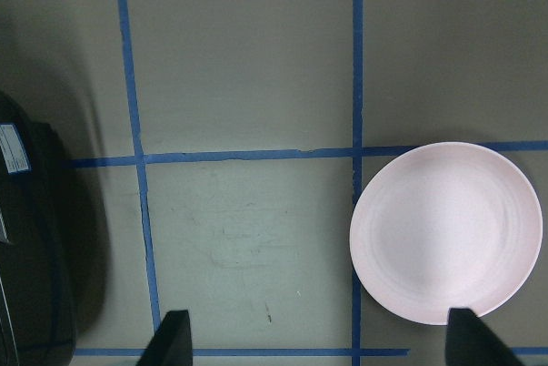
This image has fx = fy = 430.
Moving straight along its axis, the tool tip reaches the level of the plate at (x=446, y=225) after 12.2in.
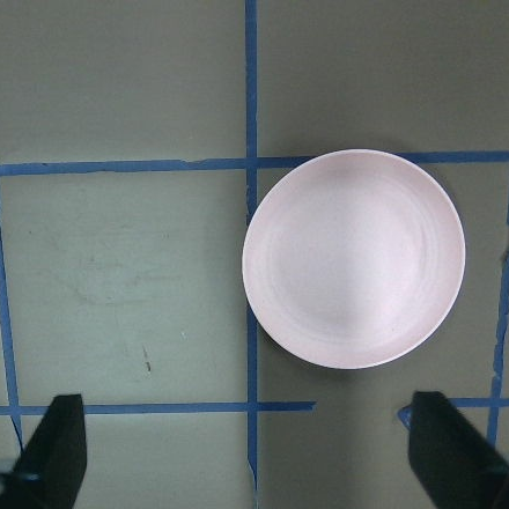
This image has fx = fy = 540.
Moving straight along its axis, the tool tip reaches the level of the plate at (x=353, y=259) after 13.8in.
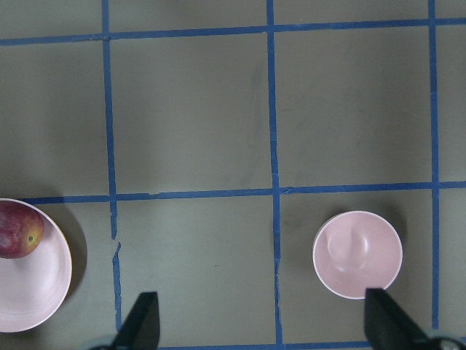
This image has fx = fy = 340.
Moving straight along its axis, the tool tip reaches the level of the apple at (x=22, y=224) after 11.0in.
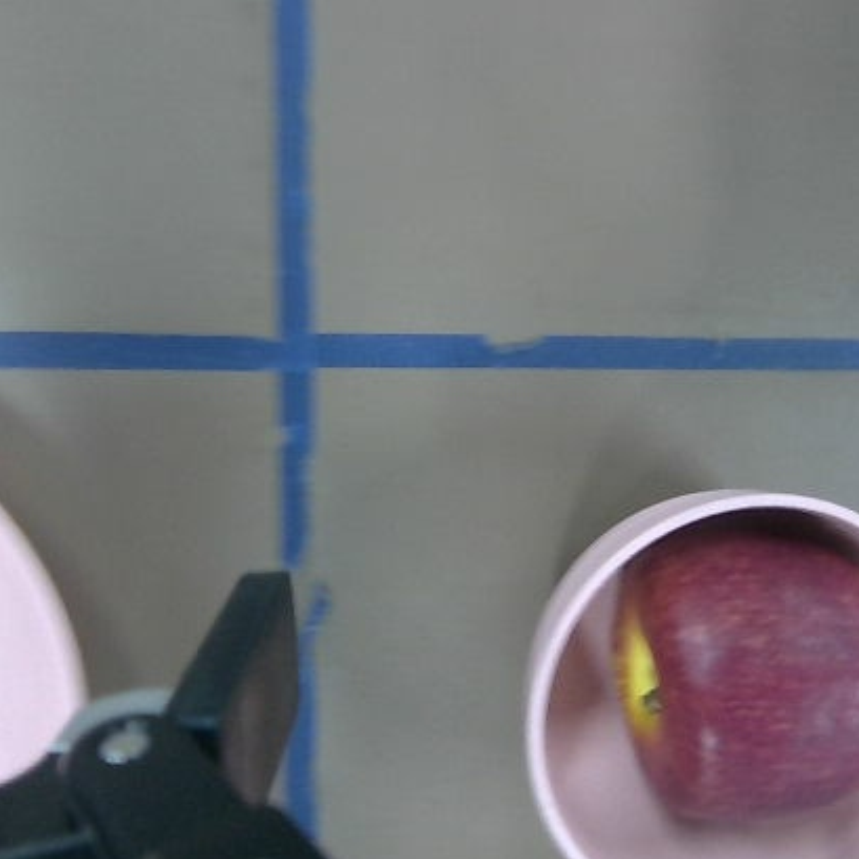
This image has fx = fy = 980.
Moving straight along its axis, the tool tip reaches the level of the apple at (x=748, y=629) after 2.9in.
